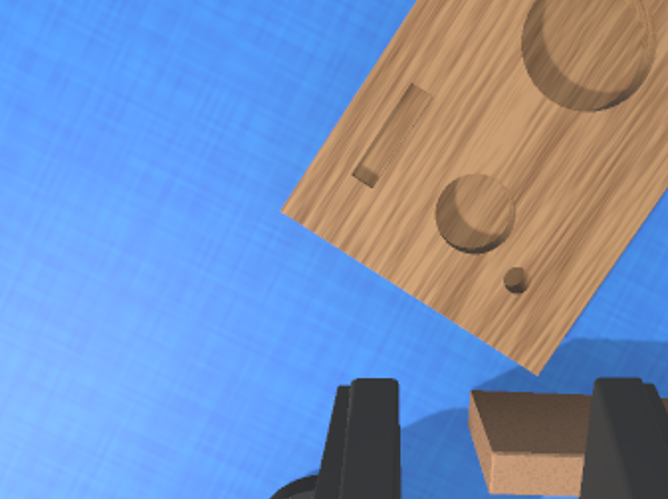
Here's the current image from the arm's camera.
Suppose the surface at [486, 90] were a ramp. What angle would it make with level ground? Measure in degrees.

0 degrees.

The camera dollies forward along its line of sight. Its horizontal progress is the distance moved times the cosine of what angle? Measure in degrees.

81 degrees.

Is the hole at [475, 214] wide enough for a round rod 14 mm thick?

Yes.

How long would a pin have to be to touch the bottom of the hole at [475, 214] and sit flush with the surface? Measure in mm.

15 mm.

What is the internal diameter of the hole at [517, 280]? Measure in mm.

11 mm.

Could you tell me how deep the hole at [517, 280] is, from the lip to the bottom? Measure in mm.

15 mm.

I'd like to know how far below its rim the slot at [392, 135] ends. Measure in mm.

7 mm.

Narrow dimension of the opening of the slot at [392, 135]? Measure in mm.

10 mm.

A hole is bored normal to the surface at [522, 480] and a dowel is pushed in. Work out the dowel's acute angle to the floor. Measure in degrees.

90 degrees.

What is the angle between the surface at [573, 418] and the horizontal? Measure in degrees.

90 degrees.

